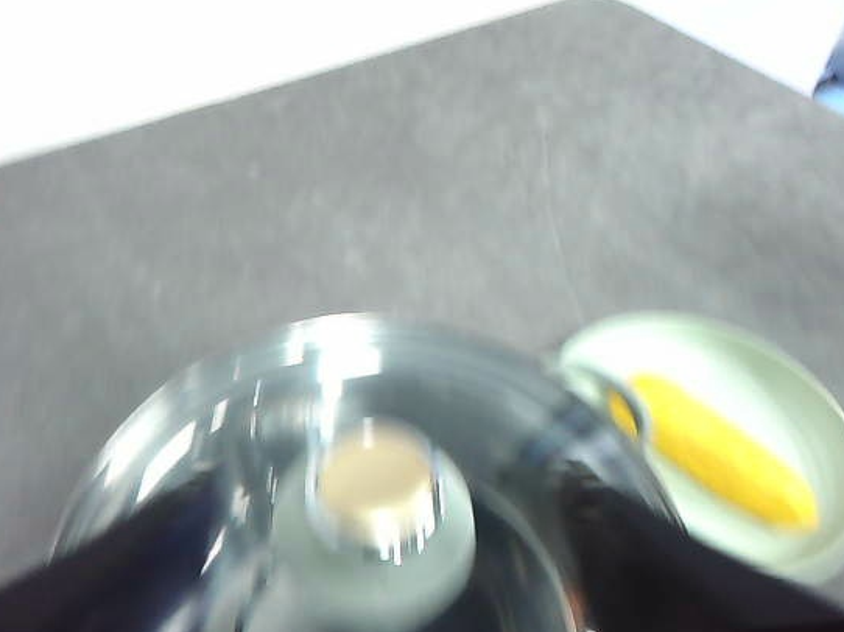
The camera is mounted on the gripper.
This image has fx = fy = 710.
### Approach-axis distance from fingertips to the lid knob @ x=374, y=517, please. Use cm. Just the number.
7.0

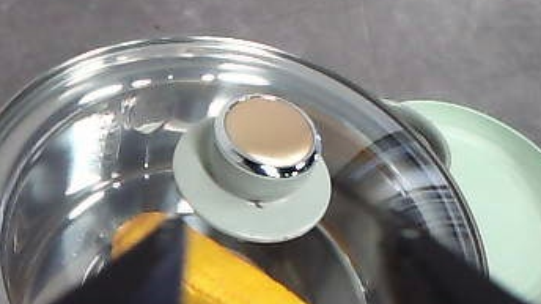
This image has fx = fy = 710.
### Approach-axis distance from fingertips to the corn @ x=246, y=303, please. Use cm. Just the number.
15.0

